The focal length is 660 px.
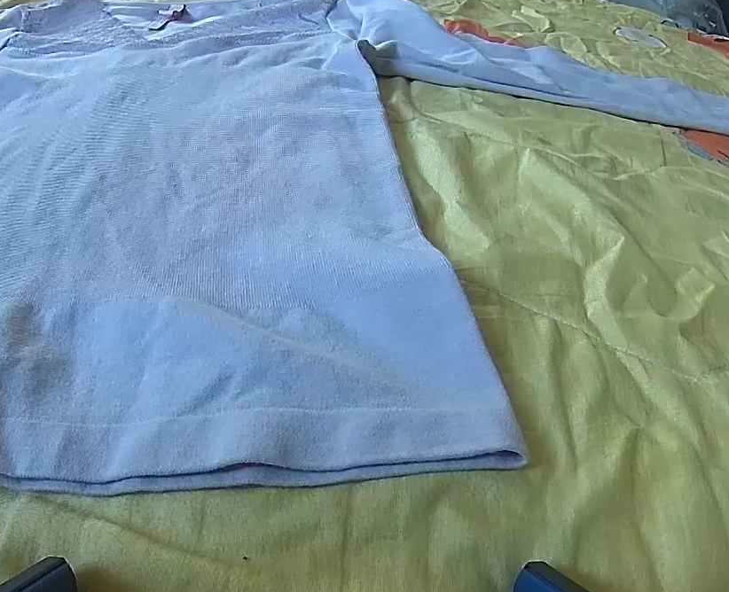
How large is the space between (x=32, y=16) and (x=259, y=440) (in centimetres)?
49.3

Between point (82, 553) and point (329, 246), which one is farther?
point (329, 246)

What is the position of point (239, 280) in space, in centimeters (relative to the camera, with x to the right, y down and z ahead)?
(-4.1, -0.6, 21.5)

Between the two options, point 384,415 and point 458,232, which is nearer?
point 384,415

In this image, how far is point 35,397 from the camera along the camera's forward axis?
6.58 inches

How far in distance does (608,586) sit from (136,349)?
0.473ft

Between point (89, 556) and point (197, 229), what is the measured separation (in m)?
0.136

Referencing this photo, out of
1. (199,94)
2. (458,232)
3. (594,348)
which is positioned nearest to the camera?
(594,348)

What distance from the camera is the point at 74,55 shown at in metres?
0.414

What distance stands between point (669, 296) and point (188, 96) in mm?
262

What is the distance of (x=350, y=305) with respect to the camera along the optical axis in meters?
0.206

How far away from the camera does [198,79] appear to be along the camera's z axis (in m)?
0.369

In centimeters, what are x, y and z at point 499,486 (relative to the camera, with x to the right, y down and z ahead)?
(3.5, 4.7, 16.0)

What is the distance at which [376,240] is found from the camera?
23.6 cm

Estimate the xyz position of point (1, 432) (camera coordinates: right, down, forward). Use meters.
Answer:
(-0.097, 0.034, 0.155)

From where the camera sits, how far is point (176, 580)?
132mm

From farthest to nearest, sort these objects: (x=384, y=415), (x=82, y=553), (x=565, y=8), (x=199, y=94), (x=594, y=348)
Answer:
(x=565, y=8)
(x=199, y=94)
(x=594, y=348)
(x=384, y=415)
(x=82, y=553)

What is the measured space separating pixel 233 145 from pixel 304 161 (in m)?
0.037

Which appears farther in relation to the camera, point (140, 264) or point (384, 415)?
point (140, 264)

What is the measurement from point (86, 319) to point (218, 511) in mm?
84

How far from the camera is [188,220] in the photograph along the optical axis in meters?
0.245

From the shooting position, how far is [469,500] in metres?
0.156

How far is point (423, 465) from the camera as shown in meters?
0.160
